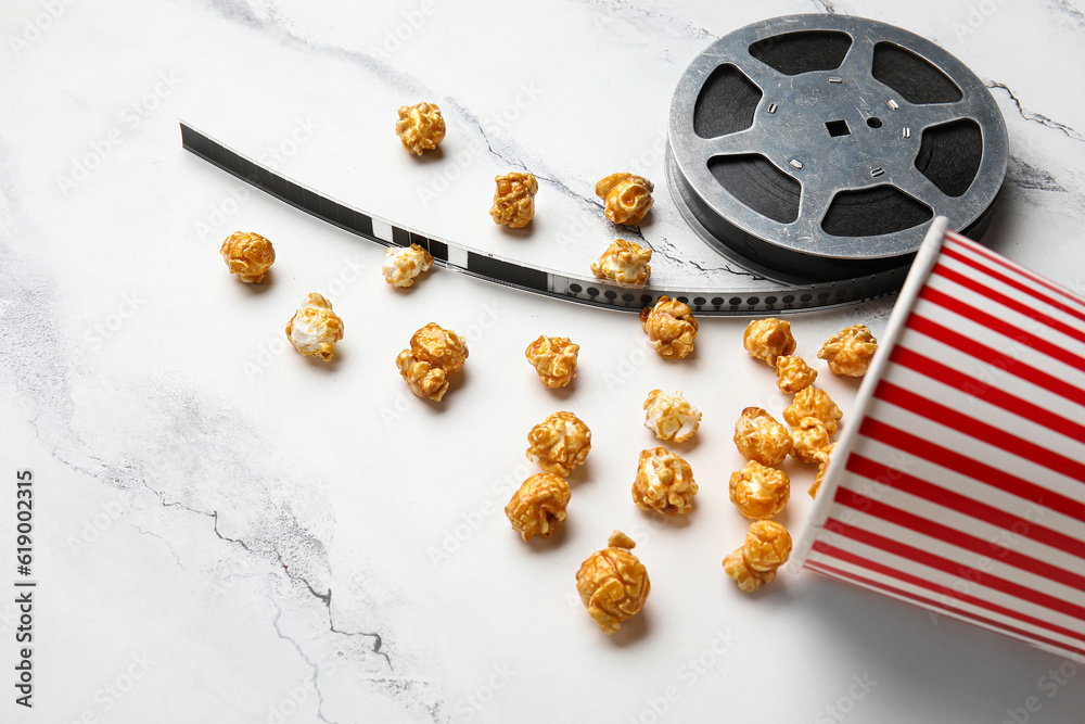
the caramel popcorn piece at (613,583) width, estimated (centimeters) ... 2.7
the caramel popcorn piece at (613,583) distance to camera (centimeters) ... 51.2
